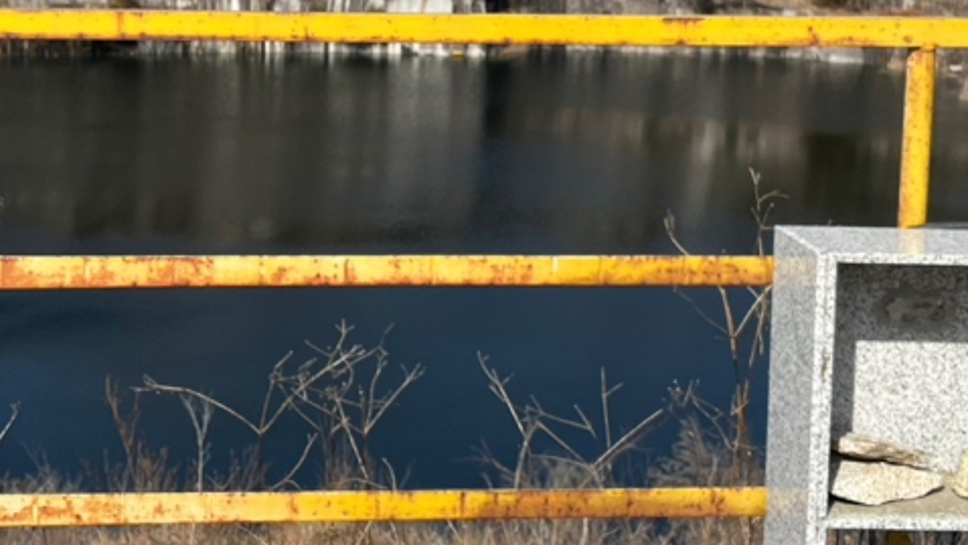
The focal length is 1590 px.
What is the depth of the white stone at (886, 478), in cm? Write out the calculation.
Edge pixels: (832, 475), (942, 485)
Actual size ≈ 14.7 cm
Apparent size = √((942 − 832)² + (485 − 475)²) = 110 px
Distance = focal length × actual size ÷ apparent size = 1590 × 14.7 ÷ 110 = 212.5 cm
